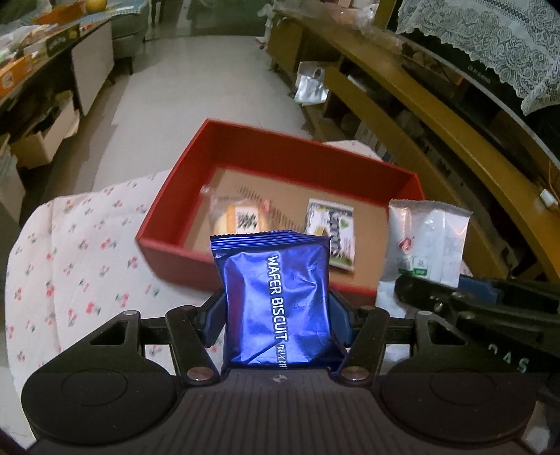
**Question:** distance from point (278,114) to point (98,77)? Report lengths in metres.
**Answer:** 0.839 metres

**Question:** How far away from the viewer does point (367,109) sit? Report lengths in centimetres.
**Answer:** 55.6 centimetres

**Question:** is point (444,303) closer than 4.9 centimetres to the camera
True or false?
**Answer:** False

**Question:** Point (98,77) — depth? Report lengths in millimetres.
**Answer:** 788 millimetres

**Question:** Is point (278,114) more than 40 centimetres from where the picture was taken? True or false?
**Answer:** True

